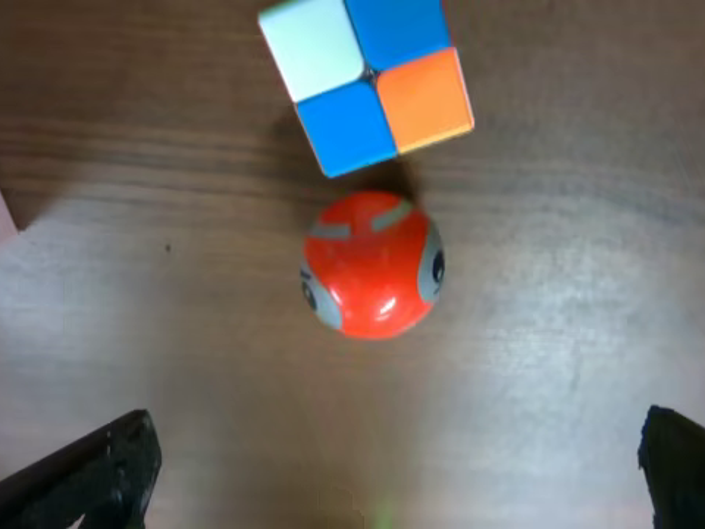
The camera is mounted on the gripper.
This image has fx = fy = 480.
Ignore everything else; how wide is the red ball? No need to be exact. Answer in a sentence.
Answer: The real width of the red ball is roughly 5 centimetres.
distance from camera to the red ball? No need to be exact. Answer in a sentence.
Answer: The distance from the camera to the red ball is 17 centimetres.
From where this photo was taken, how far away is the colour cube located at (364,52)? No need to be exact. Answer in a sentence.
Answer: The distance from the camera to the colour cube located at (364,52) comes out to 13 centimetres.
